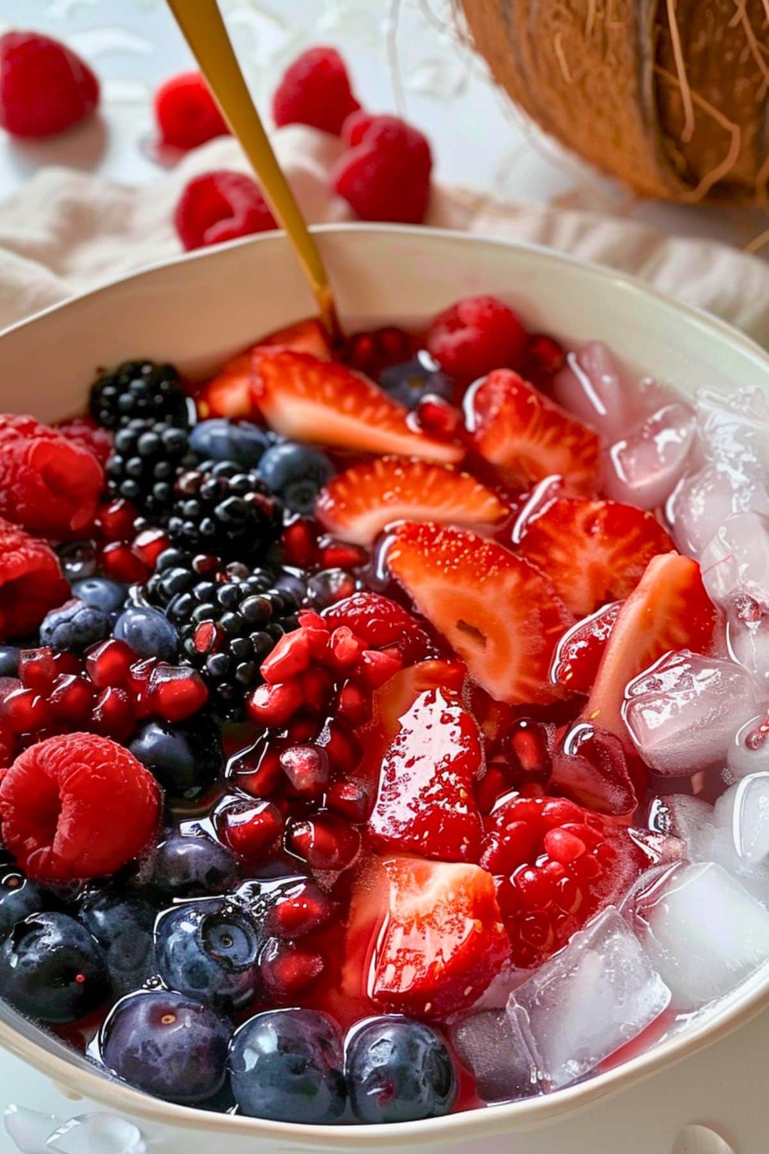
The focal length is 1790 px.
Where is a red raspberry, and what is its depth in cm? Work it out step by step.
Pixel: (384, 170)
Edge pixels: (361, 112), (405, 223)
Size in pixels = √((405 − 361)² + (223 − 112)²) = 119 px
Real size ≈ 2.1 cm
Depth = focal length × real size / size in pixels = 1790 × 2.1 / 119 = 31.6 cm
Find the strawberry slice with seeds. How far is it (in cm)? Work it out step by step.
Pixel: (334, 408)
Edge pixels: (252, 370), (459, 458)
Size in pixels = √((459 − 252)² + (458 − 370)²) = 225 px
Real size ≈ 3.5 cm
Depth = focal length × real size / size in pixels = 1790 × 3.5 / 225 = 27.8 cm
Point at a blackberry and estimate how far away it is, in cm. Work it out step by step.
Pixel: (223, 618)
Edge pixels: (174, 548), (259, 681)
Size in pixels = √((259 − 174)² + (681 − 548)²) = 158 px
Real size ≈ 2.2 cm
Depth = focal length × real size / size in pixels = 1790 × 2.2 / 158 = 24.9 cm
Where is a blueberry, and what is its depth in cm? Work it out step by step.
Pixel: (166, 1045)
Edge pixels: (105, 1021), (226, 1069)
Size in pixels = √((226 − 105)² + (1069 − 1021)²) = 130 px
Real size ≈ 1.6 cm
Depth = focal length × real size / size in pixels = 1790 × 1.6 / 130 = 22.0 cm
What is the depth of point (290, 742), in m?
0.241
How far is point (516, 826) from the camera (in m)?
0.233
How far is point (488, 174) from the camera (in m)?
0.352
